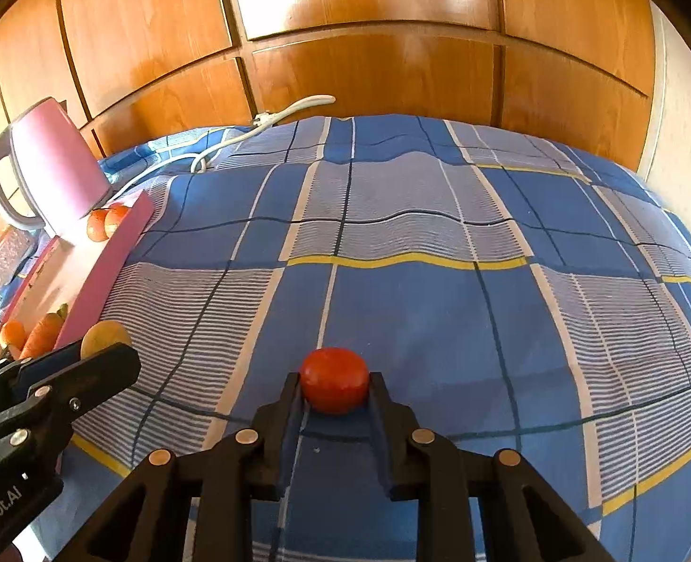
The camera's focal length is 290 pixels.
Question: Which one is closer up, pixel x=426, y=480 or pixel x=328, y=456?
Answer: pixel x=426, y=480

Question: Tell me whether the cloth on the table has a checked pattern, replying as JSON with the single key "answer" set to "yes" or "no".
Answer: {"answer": "yes"}

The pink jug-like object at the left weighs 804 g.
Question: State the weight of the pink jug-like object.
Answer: 804 g

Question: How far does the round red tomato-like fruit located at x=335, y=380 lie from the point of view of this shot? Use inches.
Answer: 4.2 in

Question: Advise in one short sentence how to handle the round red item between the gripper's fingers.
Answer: Grip it gently so its skin doesn't get bruised or split.

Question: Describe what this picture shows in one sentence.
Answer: A black robotic gripper has its fingers around a round red tomato-like item on a table with a blue checked cloth, with a pink container of produce and a pink jug-like object at the left.

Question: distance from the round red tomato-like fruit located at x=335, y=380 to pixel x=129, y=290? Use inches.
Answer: 7.7 in

